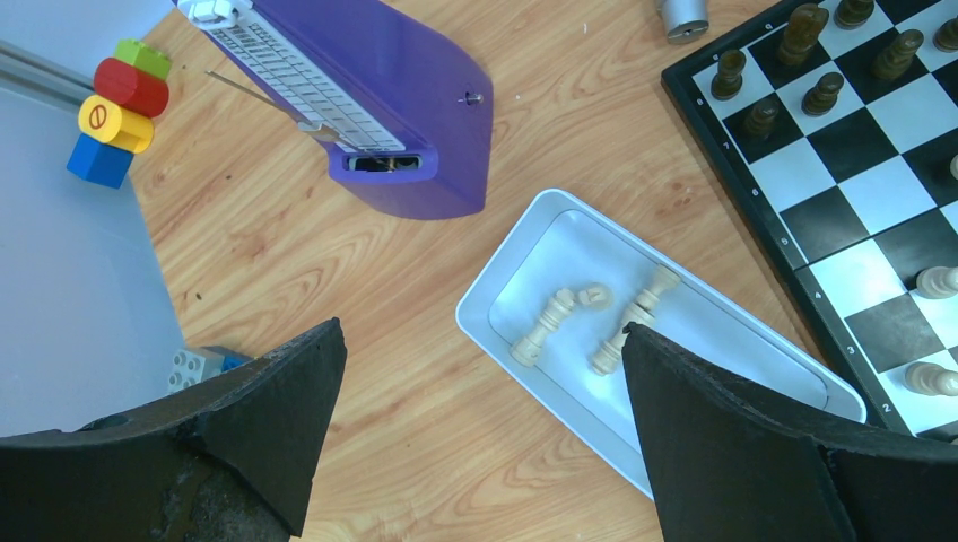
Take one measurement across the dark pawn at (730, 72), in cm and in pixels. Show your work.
True size ≈ 3.1 cm
Edges: (721, 100), (738, 49)
Size in pixels = √((738 − 721)² + (100 − 49)²) = 54 px
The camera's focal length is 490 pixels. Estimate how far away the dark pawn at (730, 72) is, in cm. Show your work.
Distance = focal length × true size ÷ size in pixels = 490 × 3.1 ÷ 54 = 28.1 cm
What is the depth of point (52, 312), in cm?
39.6
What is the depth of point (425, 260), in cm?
36.0
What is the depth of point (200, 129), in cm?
45.4
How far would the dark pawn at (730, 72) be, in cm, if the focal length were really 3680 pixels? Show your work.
Distance = focal length × true size ÷ size in pixels = 3680 × 3.1 ÷ 54 = 211.3 cm
